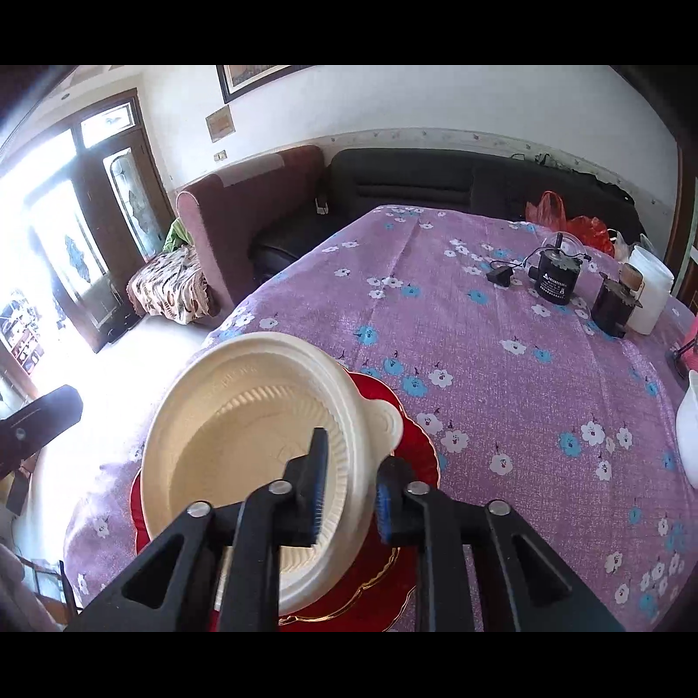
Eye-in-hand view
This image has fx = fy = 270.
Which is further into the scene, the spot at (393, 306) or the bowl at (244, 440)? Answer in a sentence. I'd go with the spot at (393, 306).
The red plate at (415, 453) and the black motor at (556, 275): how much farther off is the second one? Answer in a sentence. The black motor at (556, 275) is 100 millimeters farther back.
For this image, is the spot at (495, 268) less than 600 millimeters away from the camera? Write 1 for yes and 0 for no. 1
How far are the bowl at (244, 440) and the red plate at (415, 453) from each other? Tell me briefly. approx 103 millimeters
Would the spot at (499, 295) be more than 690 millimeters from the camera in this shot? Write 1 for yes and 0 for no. 0
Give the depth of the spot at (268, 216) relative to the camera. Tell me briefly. Roughly 1195 millimeters from the viewpoint.
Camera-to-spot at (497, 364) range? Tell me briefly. Roughly 217 millimeters from the viewpoint.
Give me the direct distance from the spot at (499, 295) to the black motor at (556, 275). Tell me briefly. roughly 87 millimeters
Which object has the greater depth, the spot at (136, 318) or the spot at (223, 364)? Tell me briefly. The spot at (136, 318), by depth.
